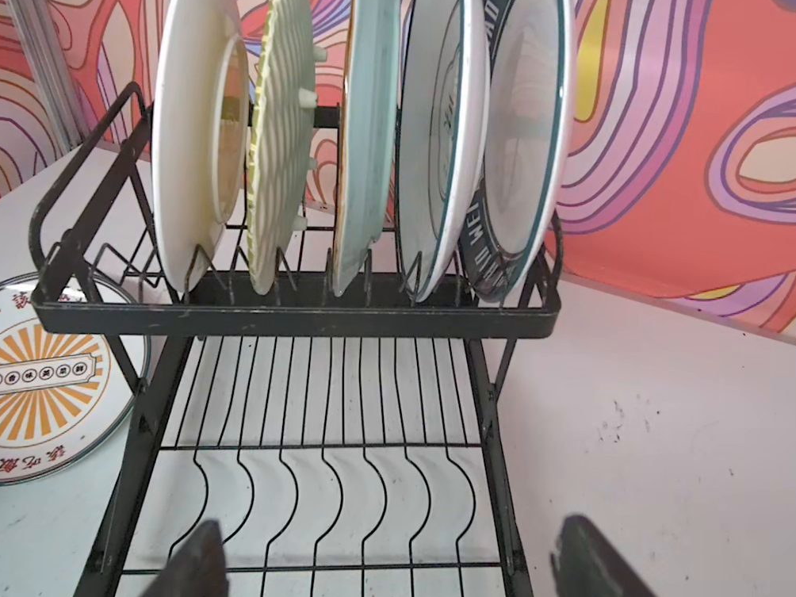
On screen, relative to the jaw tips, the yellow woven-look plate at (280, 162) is higher.
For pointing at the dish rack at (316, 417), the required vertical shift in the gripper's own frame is down.
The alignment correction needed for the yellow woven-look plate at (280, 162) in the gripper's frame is 0.045 m left and 0.007 m up.
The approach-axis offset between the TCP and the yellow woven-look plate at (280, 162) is 0.178 m.
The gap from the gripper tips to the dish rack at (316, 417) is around 0.397 m.
